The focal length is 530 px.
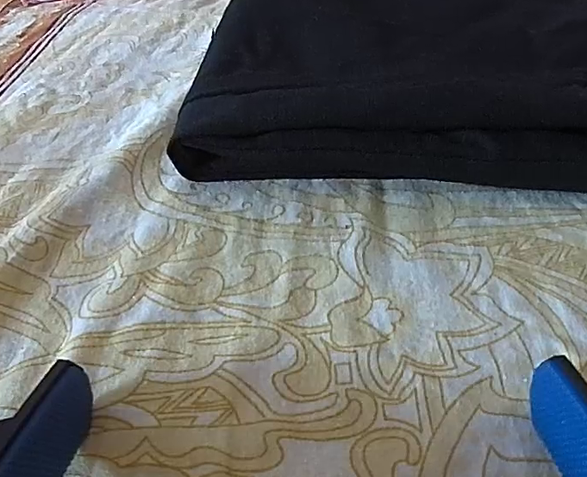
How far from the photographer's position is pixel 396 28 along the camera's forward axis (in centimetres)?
21.9

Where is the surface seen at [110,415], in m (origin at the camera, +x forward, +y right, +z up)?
(0.110, -0.041, -0.040)

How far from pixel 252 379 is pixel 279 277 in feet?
0.109

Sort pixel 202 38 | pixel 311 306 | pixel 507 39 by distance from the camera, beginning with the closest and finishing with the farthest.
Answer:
pixel 311 306 < pixel 507 39 < pixel 202 38

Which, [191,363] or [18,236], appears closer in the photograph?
[191,363]

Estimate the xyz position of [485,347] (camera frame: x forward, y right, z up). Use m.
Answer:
(0.121, 0.046, -0.027)

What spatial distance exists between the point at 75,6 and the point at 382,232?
0.348m

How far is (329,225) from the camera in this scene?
0.158 m

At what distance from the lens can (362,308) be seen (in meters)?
0.133

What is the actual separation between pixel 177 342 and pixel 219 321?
0.038ft

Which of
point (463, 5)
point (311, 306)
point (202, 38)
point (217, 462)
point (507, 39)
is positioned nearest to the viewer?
point (217, 462)

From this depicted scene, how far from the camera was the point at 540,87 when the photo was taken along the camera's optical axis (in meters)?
0.157

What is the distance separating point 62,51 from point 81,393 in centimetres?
25.9

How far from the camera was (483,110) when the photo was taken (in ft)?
0.511

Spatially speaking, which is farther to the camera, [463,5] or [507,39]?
[463,5]

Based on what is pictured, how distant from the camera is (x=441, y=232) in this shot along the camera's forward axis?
0.503 feet

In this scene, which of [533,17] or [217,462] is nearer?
[217,462]

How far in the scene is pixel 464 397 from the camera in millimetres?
111

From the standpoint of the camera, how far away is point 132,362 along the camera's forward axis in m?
0.121

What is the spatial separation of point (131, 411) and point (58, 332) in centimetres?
3.4

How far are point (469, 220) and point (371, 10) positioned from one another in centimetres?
13.0

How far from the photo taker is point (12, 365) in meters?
0.119

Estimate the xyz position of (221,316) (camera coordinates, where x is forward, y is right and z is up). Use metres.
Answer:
(0.132, -0.018, -0.020)
